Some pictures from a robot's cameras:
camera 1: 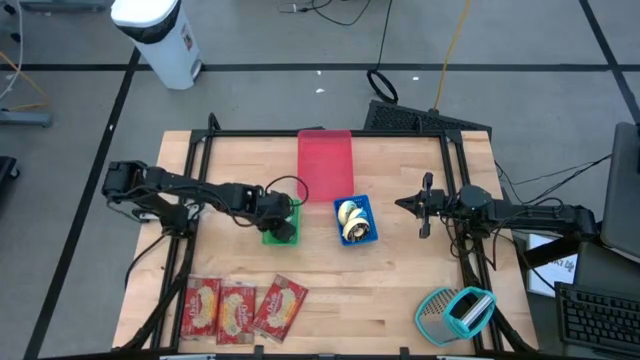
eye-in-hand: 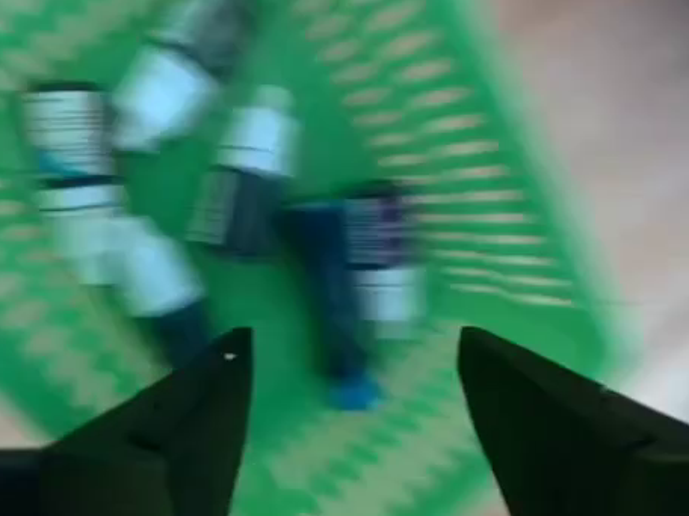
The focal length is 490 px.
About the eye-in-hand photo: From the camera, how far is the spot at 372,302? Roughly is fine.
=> Approximately 0.15 m
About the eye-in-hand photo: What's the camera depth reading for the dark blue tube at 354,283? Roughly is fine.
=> Approximately 0.15 m
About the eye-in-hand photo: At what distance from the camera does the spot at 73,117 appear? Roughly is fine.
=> Approximately 0.11 m
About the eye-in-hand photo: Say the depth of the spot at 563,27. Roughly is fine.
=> Approximately 0.17 m
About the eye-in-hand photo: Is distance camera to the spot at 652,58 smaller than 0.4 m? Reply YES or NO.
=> YES
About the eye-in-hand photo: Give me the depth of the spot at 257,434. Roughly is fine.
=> Approximately 0.16 m
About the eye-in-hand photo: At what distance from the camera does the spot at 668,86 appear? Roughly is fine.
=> Approximately 0.19 m
